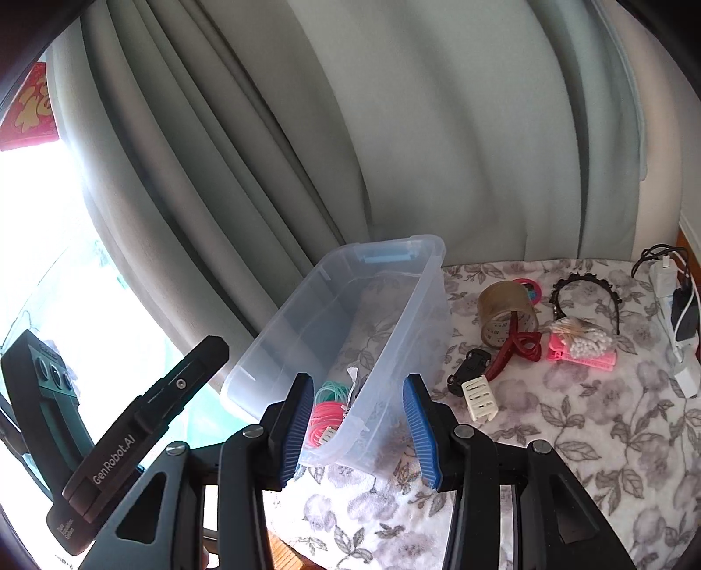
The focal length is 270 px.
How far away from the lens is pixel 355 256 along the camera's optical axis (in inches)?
16.85

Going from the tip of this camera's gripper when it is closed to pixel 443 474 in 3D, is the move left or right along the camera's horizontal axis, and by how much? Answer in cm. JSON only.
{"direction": "right", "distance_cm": 2.5}

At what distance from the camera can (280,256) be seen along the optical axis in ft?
1.526

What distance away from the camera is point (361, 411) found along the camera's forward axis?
199 millimetres

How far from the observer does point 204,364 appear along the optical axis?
0.129 metres

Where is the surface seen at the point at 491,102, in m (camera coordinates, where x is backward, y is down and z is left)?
(-0.250, -0.279, -0.185)

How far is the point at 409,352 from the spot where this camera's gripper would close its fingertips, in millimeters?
157

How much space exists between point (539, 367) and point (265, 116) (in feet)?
1.962

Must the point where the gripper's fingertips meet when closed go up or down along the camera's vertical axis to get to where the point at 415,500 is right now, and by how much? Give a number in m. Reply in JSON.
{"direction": "down", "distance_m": 0.188}

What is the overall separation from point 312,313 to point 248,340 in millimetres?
107

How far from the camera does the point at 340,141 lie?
0.394 m

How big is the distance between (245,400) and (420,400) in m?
0.284

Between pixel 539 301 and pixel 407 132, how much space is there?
1.100 feet

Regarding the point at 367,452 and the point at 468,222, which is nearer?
the point at 367,452

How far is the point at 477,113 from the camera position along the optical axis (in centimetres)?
27.8

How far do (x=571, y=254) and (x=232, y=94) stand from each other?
0.661 m

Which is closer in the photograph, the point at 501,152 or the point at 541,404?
the point at 541,404

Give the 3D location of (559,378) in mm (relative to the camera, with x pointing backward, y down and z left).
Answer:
(-267, 91, -266)

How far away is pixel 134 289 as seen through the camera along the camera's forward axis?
0.274m

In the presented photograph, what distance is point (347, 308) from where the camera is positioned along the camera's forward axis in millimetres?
479

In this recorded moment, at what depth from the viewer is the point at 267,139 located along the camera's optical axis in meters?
0.392

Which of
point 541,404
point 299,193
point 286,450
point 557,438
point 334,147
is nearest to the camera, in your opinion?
point 286,450

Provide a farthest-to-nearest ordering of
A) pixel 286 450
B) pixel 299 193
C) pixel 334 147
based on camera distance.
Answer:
pixel 299 193 > pixel 334 147 > pixel 286 450

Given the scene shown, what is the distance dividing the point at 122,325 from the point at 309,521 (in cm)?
128.6

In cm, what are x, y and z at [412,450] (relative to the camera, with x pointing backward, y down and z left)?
(-30.8, 18.3, -7.5)

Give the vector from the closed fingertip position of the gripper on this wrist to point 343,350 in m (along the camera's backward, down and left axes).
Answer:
(-0.375, 0.043, 0.022)

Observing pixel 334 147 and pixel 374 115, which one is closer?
pixel 374 115
